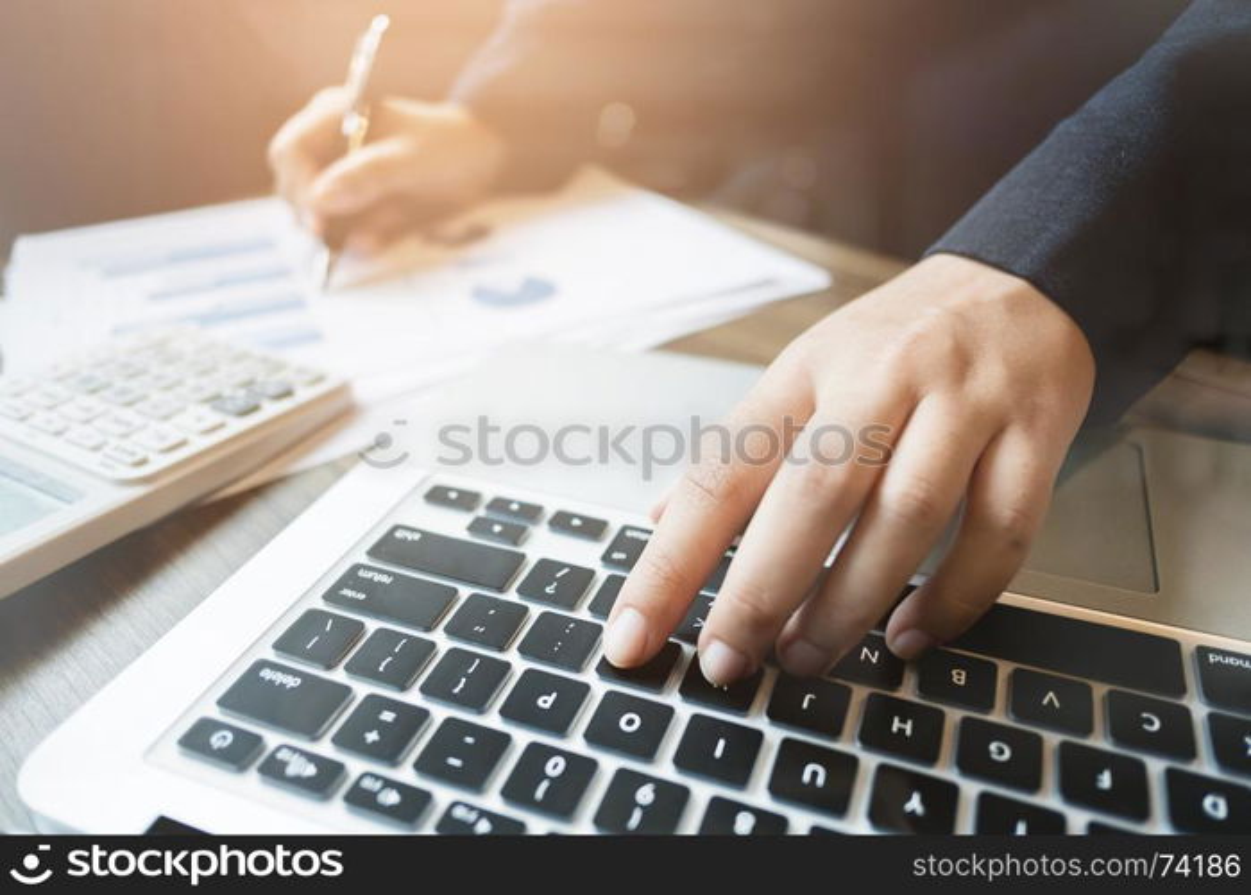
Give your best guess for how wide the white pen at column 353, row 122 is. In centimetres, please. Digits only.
1.1
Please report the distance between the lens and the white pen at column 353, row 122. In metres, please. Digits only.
0.549
